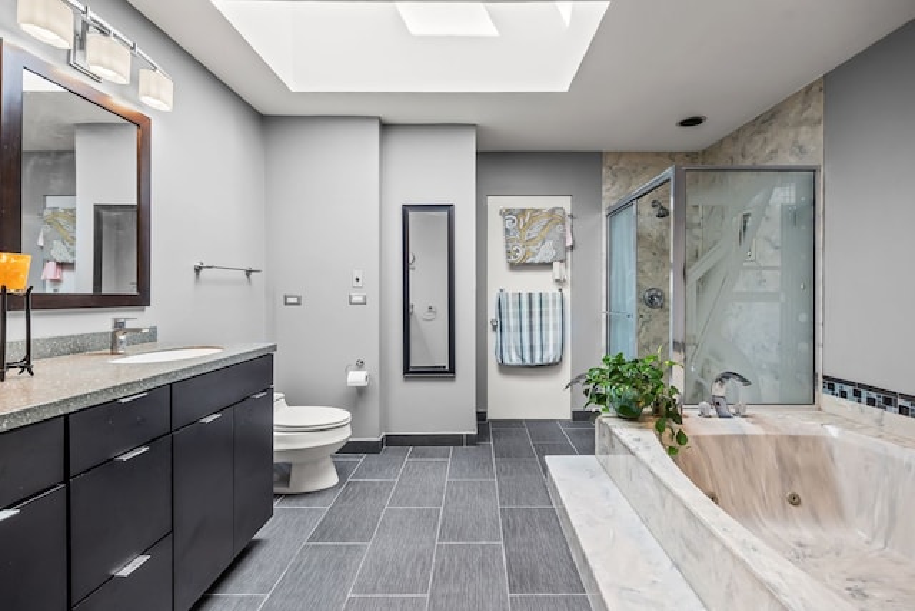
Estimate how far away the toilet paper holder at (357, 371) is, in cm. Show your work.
Edges: (359, 358), (358, 388)
Actual size ≈ 20.3 cm
Size in pixels = √((359 − 358)² + (388 − 358)²) = 30 px
Focal length ≈ 450 px
Distance = focal length × actual size ÷ size in pixels = 450 × 20.3 ÷ 30 = 304.5 cm
